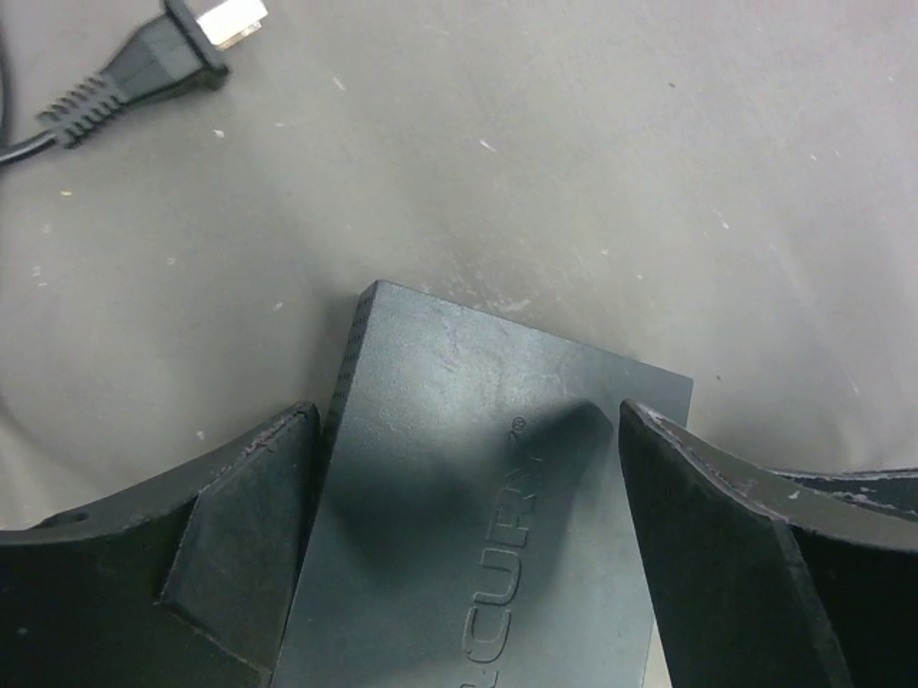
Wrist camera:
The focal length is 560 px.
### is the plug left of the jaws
yes

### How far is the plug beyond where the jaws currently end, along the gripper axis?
1.9 inches

